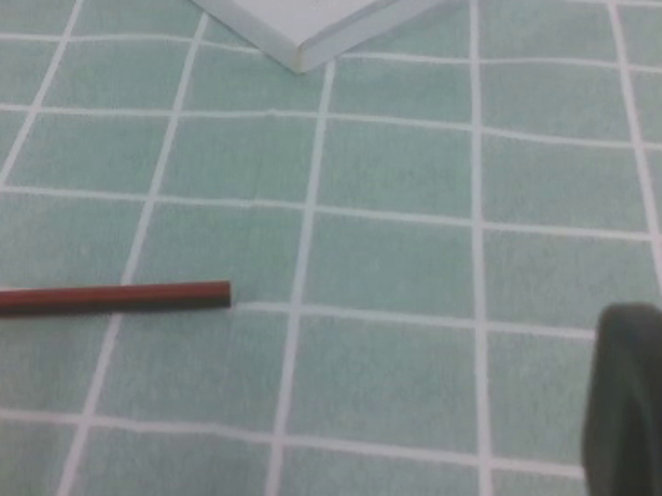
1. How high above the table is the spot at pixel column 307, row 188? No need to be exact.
0 millimetres
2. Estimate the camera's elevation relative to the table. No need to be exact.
219 millimetres
